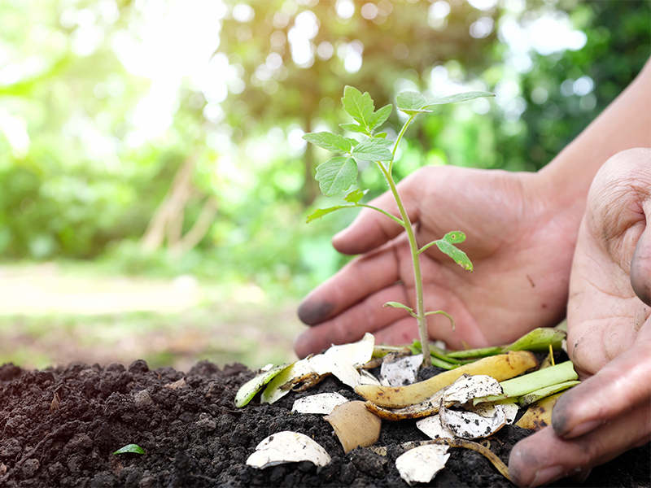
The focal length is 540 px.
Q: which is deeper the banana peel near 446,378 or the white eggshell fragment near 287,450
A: the banana peel
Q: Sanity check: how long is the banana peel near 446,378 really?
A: ~10.3cm
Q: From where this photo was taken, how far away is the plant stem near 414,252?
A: ~32.9cm
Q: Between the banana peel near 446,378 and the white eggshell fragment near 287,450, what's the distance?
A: ~11.1cm
